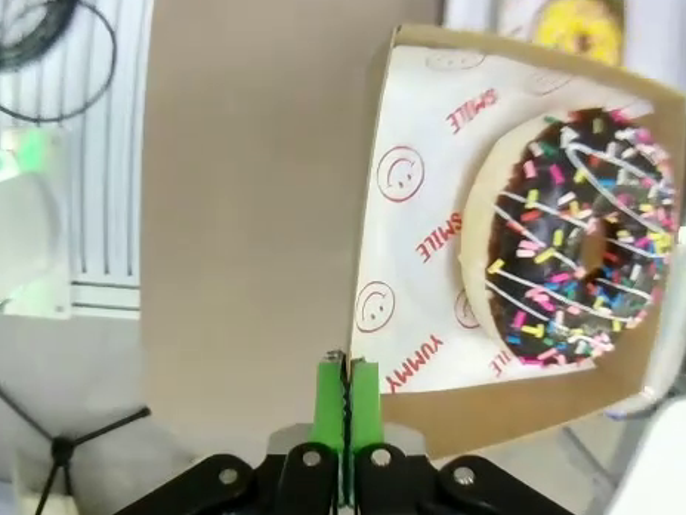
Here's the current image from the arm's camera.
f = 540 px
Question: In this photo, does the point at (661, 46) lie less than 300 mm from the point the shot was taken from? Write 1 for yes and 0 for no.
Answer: 0

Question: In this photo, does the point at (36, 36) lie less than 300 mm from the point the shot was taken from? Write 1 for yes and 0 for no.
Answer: 0

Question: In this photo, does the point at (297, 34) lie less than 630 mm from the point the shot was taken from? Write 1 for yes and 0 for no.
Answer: 1

